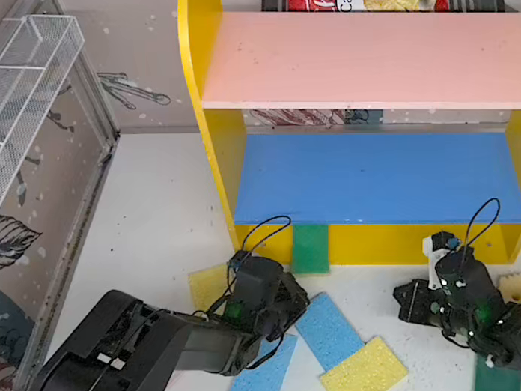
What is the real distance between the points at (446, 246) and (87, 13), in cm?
79.5
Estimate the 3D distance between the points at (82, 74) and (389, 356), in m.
0.829
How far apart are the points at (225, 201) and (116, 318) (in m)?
0.359
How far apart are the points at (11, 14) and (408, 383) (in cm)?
89.5
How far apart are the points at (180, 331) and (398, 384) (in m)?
0.471
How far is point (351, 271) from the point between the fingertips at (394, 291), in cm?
9.1
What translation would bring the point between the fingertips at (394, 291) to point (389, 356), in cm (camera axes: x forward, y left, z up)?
-4.4, 1.3, -9.5
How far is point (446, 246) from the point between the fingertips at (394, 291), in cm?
14.0
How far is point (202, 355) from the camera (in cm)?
61.7
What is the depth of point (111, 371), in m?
0.492
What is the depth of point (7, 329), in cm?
91.1
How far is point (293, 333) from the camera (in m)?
0.923
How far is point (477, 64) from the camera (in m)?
0.759
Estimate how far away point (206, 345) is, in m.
0.618
